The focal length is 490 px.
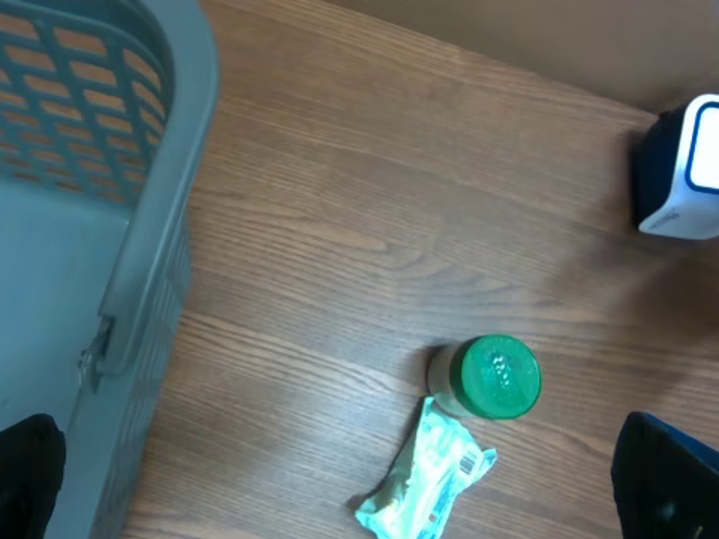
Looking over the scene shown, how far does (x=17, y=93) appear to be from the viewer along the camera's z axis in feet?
0.902

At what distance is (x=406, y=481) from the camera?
0.404 meters

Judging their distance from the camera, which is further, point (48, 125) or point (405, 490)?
point (405, 490)

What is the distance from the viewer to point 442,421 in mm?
432

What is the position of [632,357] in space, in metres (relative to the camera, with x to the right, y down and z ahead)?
(0.270, 0.087, 0.503)

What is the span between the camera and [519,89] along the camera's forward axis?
0.560m

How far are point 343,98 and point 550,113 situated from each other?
0.766 feet

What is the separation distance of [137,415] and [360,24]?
0.463m

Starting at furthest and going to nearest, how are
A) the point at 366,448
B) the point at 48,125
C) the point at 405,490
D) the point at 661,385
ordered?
1. the point at 661,385
2. the point at 366,448
3. the point at 405,490
4. the point at 48,125

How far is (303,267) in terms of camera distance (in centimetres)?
46.4

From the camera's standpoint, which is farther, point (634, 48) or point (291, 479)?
point (634, 48)

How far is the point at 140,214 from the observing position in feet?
0.555

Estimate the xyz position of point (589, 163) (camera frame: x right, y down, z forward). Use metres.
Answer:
(0.250, -0.116, 0.551)

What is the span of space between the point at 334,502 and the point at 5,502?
0.385 metres

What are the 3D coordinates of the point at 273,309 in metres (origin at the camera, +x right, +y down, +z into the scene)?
(-0.081, 0.037, 0.449)

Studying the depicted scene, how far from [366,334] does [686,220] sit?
0.340 m

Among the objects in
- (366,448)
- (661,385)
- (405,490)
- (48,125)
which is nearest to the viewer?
(48,125)

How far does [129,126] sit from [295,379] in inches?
9.85

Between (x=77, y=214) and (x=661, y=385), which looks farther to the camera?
(x=661, y=385)

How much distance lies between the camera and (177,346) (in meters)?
0.425

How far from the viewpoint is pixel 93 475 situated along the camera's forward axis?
16.7 cm

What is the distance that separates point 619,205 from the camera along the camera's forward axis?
54.4 centimetres

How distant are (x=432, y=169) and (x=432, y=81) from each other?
0.350 feet
